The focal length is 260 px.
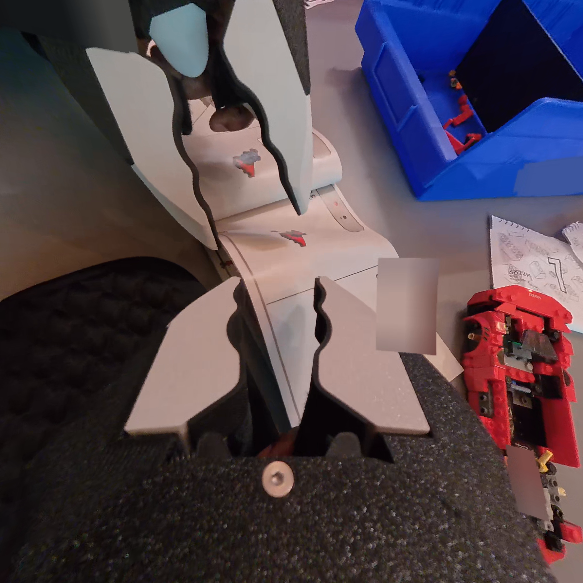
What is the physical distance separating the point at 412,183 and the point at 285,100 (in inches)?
6.76

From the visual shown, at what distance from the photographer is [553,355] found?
0.614ft

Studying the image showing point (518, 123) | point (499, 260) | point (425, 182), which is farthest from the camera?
point (499, 260)

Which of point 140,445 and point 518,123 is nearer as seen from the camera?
point 140,445

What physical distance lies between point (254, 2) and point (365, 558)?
171mm

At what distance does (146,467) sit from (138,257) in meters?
0.137

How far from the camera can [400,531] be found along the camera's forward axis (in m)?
0.043

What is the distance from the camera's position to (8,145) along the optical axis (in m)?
0.175

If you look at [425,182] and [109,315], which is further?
[425,182]

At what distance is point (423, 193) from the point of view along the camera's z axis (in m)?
0.240

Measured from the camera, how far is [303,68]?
11.9cm

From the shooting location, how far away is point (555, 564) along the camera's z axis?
0.168 meters

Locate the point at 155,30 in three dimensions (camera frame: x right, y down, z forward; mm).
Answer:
(-59, -112, 115)

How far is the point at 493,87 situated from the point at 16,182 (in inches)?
17.64

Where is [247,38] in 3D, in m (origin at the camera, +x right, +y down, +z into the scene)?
(-0.018, -0.104, 0.110)

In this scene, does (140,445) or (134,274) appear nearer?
(140,445)

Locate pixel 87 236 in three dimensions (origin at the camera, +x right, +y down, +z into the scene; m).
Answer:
(-0.133, -0.035, 0.168)

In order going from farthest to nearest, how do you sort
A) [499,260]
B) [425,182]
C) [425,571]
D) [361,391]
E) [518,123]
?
[499,260] → [425,182] → [518,123] → [361,391] → [425,571]

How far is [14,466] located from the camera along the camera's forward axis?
0.108 m

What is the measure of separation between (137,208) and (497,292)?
26.2 centimetres

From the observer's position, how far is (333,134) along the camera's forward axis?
0.259 meters

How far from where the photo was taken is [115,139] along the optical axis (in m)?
0.113

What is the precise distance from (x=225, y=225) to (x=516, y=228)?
28.2 cm
